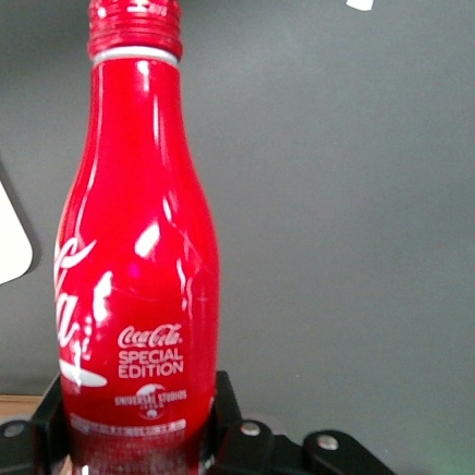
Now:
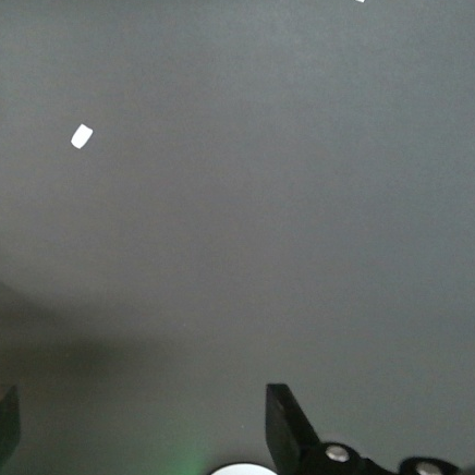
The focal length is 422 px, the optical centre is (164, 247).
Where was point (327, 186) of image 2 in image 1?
[393, 196]
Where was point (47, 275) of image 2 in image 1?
hidden
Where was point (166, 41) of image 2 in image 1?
[189, 116]
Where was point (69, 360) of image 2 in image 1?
hidden
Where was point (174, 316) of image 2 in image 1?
[284, 370]
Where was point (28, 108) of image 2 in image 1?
hidden
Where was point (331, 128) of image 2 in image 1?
[379, 139]
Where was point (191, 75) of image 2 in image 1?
[224, 139]
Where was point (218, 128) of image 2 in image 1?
[267, 179]
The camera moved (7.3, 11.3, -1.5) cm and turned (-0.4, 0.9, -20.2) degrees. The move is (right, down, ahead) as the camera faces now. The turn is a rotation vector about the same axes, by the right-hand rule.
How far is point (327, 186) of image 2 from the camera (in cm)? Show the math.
In image 1: (393, 196)
Lens distortion: small
Corrected for the turn = (393, 196) rotated by (0.4, -0.9, 20.2) degrees = (389, 274)
Shift in y = 274 - 186 = 88 px
Pixels from centre = 274 - 247 = 27 px
Depth = (focal length * move down - pixels from centre * move ahead) / shift = (422 * 11.3 - 27 * (-1.5)) / 88 = (4768.6 - (-40.5)) / 88 = 4809.1 / 88 = 54.6 cm
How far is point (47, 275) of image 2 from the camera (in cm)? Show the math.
In image 1: hidden, so can't triangulate
Depth by eye: about 59.4 cm
